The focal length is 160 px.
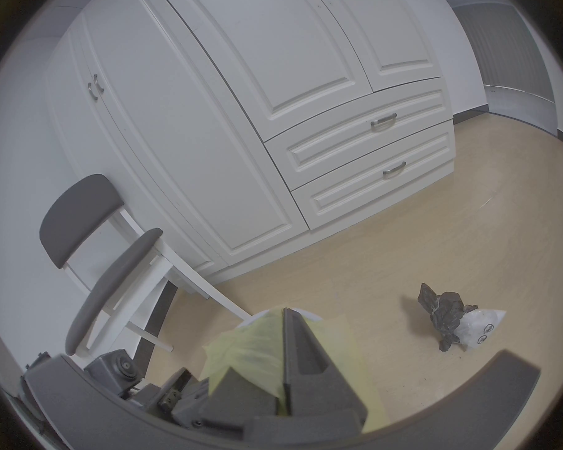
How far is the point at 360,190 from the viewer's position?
0.563m

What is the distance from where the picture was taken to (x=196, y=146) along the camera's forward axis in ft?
1.455

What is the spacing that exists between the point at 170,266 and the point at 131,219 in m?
0.404

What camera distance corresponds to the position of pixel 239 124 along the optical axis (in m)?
0.425

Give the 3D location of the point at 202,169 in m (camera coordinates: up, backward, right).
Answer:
(0.184, -0.484, -0.261)

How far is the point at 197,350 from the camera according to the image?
0.495 m

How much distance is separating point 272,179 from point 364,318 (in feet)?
1.628

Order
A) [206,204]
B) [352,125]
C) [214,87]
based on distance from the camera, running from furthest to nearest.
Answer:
[206,204], [352,125], [214,87]

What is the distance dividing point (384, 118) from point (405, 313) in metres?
0.576

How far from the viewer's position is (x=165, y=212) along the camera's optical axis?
0.548m

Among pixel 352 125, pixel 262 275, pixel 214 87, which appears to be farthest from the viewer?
pixel 262 275

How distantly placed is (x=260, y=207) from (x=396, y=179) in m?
0.537

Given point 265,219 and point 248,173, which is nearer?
point 248,173

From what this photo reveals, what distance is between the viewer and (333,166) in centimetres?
50.9

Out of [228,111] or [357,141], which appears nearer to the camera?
[228,111]

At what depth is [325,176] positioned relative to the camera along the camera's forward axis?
0.526 metres

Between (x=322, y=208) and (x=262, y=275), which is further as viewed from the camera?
(x=262, y=275)

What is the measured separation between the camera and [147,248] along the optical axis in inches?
10.87

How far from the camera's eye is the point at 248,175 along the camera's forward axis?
0.509 meters

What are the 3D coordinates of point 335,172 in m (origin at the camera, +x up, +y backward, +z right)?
(0.178, -0.521, 0.184)

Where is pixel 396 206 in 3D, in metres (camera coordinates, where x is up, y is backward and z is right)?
(0.080, -0.596, 0.487)

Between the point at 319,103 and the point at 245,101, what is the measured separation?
216mm

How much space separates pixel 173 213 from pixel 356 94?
766 millimetres
